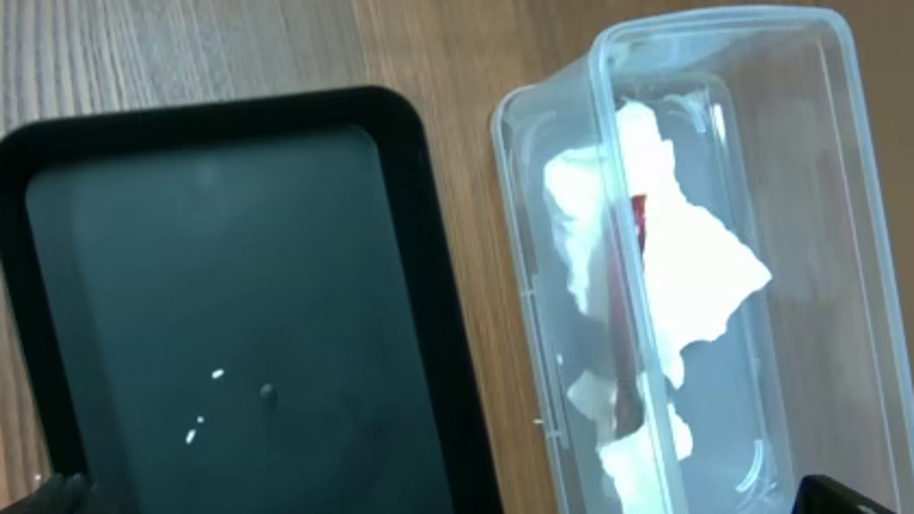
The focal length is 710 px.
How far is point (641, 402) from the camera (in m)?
0.351
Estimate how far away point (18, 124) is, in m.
0.306
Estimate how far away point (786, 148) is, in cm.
44.4
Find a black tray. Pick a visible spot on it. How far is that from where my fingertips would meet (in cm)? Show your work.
Where the fingertips would meet: at (445, 513), depth ≈ 9.5 cm
Black tray: at (218, 230), depth ≈ 33.9 cm
Forward = object depth - fingertip depth = 33.9 - 9.5 = 24.4 cm
Right of the fingertips ≈ -11.2 cm
Down from the fingertips ≈ -5.0 cm
Distance = sqrt(forward^2 + right^2 + down^2) = sqrt(24.4^2 + (-11.2)^2 + (-5.0)^2) = 27.3 cm
